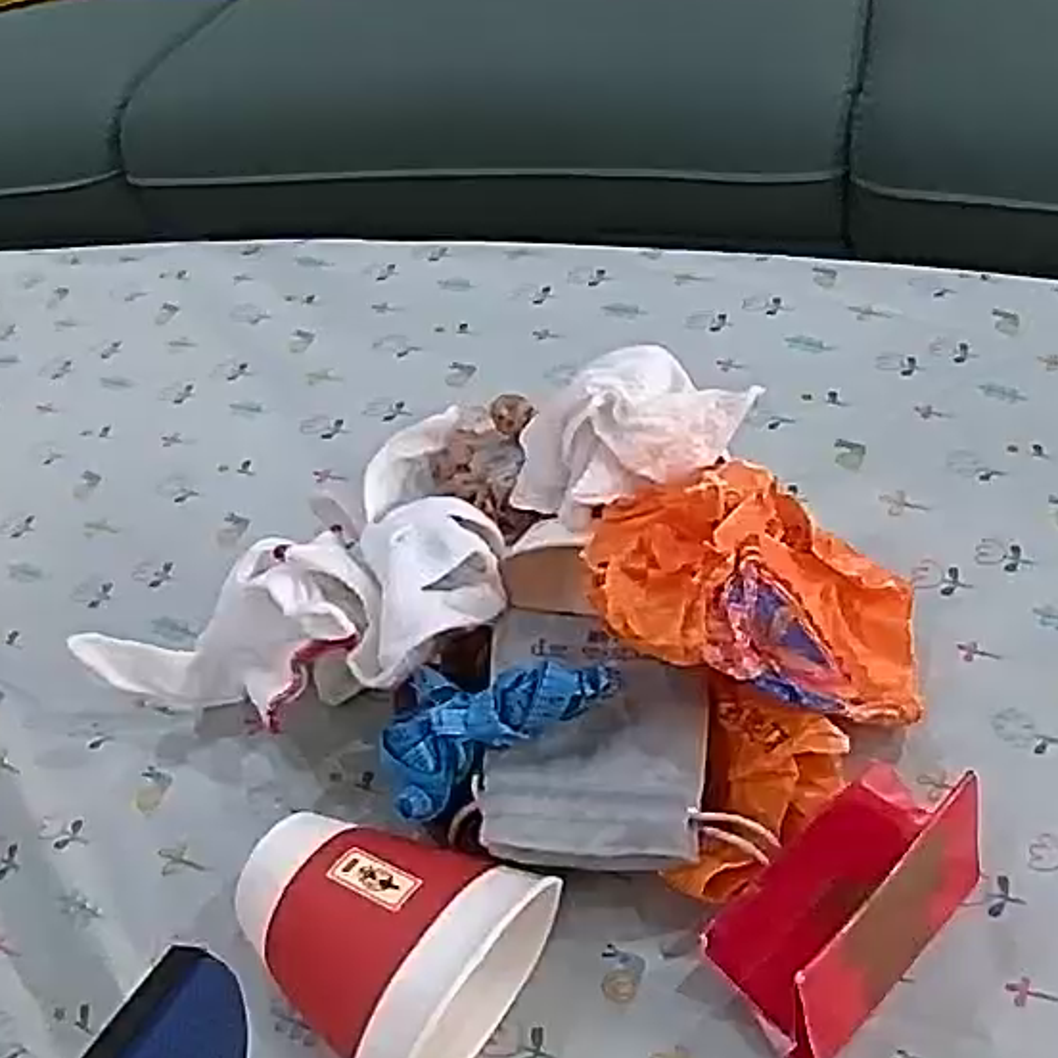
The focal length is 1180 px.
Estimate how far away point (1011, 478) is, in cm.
50.3
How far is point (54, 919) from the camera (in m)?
0.37
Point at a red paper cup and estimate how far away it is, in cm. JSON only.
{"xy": [393, 949], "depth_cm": 32.8}
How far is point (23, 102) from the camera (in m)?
1.01
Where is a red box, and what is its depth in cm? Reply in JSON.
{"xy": [855, 922], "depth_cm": 31.9}
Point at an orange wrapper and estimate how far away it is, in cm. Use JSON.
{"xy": [756, 606], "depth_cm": 39.0}
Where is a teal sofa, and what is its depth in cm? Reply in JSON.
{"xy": [700, 87], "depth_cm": 92.4}
